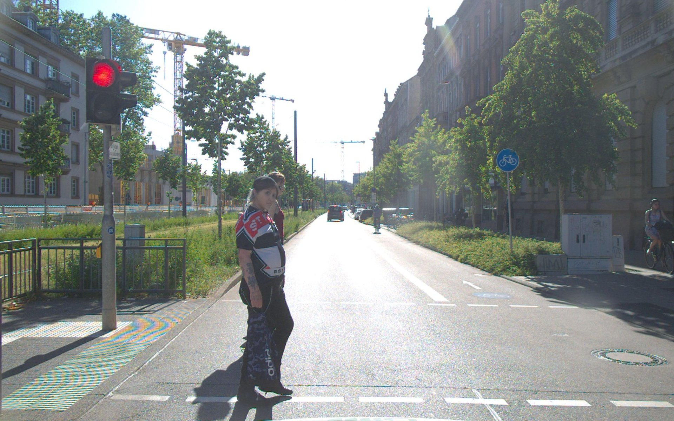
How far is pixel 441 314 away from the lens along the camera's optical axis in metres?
8.50

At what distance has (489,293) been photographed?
10864mm

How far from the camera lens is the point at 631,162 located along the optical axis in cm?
2013

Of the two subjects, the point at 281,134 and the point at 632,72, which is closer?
the point at 632,72

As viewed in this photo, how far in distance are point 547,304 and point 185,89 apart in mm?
10810

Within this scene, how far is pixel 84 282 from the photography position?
9561 mm

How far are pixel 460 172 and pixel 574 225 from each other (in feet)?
41.7

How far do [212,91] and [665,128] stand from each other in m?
14.6

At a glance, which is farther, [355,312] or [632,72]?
[632,72]

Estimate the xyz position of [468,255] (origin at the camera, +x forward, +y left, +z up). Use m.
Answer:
(17.91, -3.99, -1.46)

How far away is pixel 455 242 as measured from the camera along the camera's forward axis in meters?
21.7

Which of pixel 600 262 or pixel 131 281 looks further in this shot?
pixel 600 262

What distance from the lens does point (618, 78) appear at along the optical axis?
20546mm

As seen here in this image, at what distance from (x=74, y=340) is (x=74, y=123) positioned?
178ft

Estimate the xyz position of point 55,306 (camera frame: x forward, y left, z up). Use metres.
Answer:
(8.56, 4.34, -1.44)

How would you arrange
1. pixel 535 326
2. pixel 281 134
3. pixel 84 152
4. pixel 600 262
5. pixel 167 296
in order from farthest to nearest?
pixel 84 152, pixel 281 134, pixel 600 262, pixel 167 296, pixel 535 326

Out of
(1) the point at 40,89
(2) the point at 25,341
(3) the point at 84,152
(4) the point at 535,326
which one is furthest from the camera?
(3) the point at 84,152

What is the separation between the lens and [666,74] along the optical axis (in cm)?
1815

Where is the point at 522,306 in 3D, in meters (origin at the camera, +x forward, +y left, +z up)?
(9.43, -2.99, -1.57)

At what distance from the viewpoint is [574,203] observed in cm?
2492

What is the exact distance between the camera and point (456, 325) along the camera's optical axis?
7.63 metres

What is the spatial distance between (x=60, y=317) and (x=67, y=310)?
0.43 m

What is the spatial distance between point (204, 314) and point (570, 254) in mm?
9917
